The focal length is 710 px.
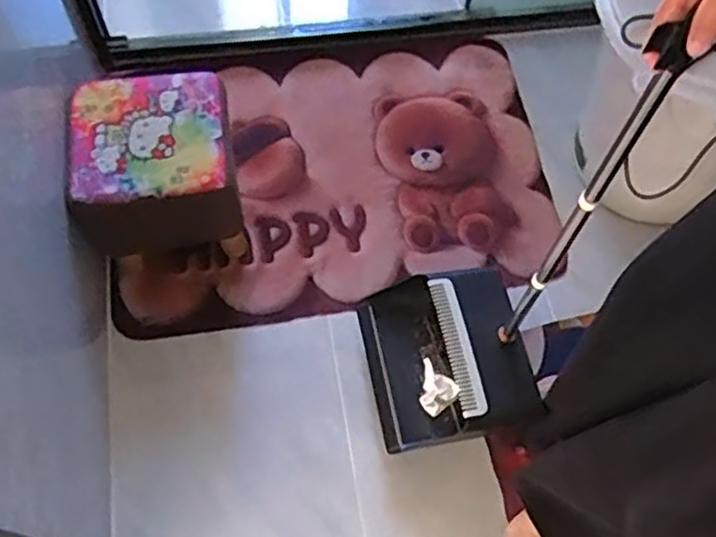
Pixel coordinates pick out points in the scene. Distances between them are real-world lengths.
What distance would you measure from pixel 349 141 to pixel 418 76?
244 mm

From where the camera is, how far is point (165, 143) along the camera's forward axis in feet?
3.783

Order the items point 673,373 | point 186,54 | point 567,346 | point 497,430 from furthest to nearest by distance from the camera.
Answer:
point 186,54
point 567,346
point 497,430
point 673,373

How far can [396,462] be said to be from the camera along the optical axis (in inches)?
44.63

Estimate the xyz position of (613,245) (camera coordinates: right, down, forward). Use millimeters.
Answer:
(469, -42, 1314)

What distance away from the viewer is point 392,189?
140.9 centimetres

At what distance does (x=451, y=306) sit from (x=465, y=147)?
0.442m

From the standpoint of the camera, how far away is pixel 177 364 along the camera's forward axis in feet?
4.073

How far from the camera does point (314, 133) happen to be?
4.770ft

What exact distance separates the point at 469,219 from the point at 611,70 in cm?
36.5

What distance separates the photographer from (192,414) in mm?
1218

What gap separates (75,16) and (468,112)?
823 millimetres

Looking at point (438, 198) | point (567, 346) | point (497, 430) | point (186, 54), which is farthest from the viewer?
point (186, 54)

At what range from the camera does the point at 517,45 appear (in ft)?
5.266

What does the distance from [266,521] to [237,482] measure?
81 millimetres

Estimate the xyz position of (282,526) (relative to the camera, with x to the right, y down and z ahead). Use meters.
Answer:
(-0.120, 0.411, 1.139)

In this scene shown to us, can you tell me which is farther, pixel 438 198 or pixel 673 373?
pixel 438 198

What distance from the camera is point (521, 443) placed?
117.6 cm

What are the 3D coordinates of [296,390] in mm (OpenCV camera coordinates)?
(-108, 211, 1242)

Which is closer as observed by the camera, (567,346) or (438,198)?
(567,346)

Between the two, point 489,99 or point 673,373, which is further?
point 489,99

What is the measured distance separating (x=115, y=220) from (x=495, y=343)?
627 mm

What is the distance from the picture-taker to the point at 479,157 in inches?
57.59
